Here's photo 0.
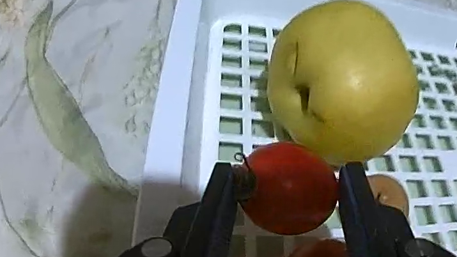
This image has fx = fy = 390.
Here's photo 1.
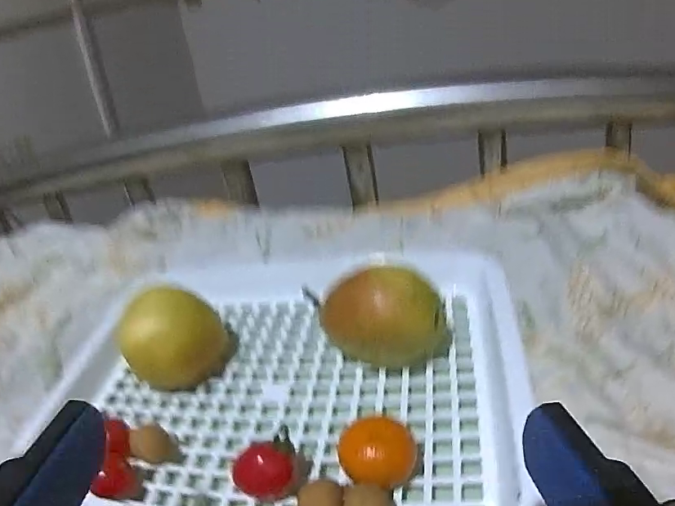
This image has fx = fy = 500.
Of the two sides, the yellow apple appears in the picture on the left.
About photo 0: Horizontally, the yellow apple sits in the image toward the right.
